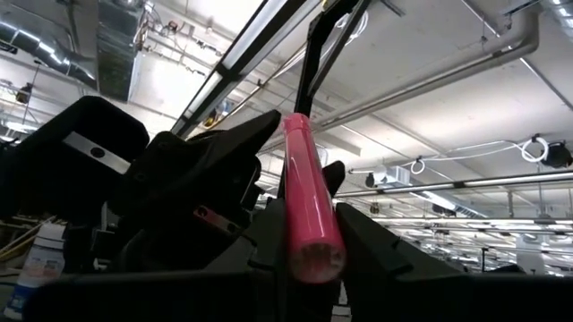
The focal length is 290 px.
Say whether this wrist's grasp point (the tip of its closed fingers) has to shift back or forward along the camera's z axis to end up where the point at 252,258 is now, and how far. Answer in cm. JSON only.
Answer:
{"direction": "back", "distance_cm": 4.5}

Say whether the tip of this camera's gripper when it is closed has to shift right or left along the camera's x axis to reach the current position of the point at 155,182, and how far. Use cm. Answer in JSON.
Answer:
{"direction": "left", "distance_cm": 7.5}

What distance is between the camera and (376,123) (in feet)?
11.91

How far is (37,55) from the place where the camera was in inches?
121.57

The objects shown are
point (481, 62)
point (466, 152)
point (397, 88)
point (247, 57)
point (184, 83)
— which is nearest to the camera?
point (247, 57)

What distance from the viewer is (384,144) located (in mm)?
4093

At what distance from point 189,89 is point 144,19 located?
39.42 inches

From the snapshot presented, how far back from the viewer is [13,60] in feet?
11.04

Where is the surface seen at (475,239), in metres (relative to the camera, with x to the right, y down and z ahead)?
(3.360, 1.361, 5.168)

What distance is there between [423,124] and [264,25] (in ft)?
8.48

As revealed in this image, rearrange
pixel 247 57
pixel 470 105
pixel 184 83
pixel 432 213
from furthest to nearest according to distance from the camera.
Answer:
pixel 432 213 → pixel 184 83 → pixel 470 105 → pixel 247 57

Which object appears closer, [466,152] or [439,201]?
[466,152]

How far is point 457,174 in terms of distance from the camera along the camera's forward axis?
4425 mm

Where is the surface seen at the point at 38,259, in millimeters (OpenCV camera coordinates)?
(-603, 231, 689)

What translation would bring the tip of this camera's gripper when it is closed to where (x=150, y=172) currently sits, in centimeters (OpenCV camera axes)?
(-7.8, -1.5, 3.2)

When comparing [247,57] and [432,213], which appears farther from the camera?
[432,213]

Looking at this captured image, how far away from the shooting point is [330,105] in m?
3.44

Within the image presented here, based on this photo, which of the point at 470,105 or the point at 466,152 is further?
the point at 466,152

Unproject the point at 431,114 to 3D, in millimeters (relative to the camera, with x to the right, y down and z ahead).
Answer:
(1581, -553, 3211)

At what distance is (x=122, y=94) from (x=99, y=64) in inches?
20.73

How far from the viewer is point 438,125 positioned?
3.40m

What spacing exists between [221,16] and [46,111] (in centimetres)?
339.6

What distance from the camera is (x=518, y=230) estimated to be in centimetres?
475.4

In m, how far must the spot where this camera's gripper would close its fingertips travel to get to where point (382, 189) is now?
4.96

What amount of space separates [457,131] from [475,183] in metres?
0.65

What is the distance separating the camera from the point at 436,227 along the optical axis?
5.19m

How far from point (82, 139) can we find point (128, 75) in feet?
11.45
